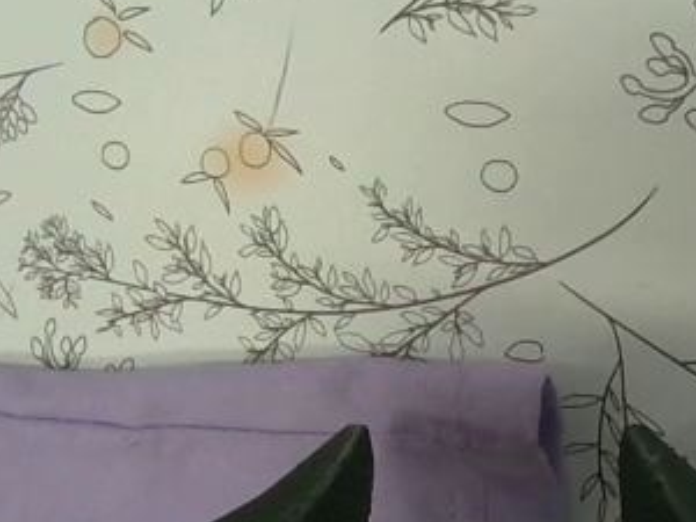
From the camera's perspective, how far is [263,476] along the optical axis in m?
0.18

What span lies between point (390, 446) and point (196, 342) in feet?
0.15

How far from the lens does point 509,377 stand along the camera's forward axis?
6.05 inches

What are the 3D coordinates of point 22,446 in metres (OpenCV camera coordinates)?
(-0.069, 0.040, 0.206)

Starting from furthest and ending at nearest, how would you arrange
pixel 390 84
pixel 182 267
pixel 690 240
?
pixel 182 267
pixel 390 84
pixel 690 240

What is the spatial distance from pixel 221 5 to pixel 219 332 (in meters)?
0.06

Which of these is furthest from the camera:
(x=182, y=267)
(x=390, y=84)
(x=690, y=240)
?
(x=182, y=267)

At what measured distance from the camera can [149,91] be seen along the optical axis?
0.610ft

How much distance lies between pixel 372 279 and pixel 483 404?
0.101 ft

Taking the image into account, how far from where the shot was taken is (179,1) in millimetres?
182

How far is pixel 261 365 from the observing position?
0.584 ft

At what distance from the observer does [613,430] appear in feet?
0.48

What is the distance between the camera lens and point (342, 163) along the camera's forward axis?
168 mm

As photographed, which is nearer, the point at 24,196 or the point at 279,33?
the point at 279,33

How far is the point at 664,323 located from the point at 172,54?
4.12 inches

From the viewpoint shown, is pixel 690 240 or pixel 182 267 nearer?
pixel 690 240

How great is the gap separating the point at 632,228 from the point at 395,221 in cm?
4.2

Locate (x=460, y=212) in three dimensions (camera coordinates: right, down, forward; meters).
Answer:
(0.020, -0.008, 0.158)

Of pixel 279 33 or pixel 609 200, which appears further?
pixel 279 33

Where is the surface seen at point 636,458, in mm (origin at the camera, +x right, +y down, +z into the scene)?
(40, 28, 122)

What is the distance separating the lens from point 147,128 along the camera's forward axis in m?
0.19

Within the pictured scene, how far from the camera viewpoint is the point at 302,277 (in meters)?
0.17

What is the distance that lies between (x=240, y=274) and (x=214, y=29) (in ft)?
0.15
